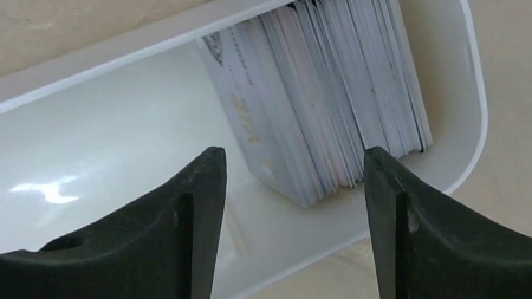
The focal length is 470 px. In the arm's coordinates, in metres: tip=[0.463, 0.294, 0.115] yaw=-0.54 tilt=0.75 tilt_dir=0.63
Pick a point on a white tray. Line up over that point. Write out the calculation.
White tray: pixel (28, 155)
Going straight down, the gripper lands at: (256, 120)
Error right in the image ~ -0.095 m
Error up in the image ~ -0.019 m
Image right, in the arm's axes = (cos(yaw), sin(yaw)) = (cos(-0.54), sin(-0.54)) = (0.858, -0.514)
Image up, in the arm's axes = (-sin(yaw), cos(yaw)) = (0.514, 0.858)
Move = error right * image right + error up * image up = -0.095 * (0.858, -0.514) + (-0.019) * (0.514, 0.858) = (-0.091, 0.033) m
Goal = tip + move = (0.463, 0.294) + (-0.091, 0.033) = (0.372, 0.327) m
Length of the move = sqrt((-0.091)**2 + 0.033**2) = 0.097 m
Lined up before the move (within 0.02 m)? 0.097 >= 0.02, so no
